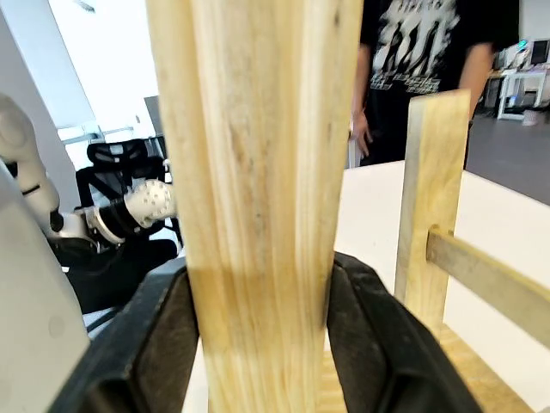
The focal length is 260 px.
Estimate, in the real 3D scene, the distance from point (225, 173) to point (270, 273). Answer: 30 millimeters
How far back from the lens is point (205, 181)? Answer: 66 millimeters
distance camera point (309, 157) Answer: 65 millimeters
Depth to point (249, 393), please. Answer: 91 millimeters
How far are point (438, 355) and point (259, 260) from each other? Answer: 46 millimeters
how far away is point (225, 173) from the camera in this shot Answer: 65 millimeters
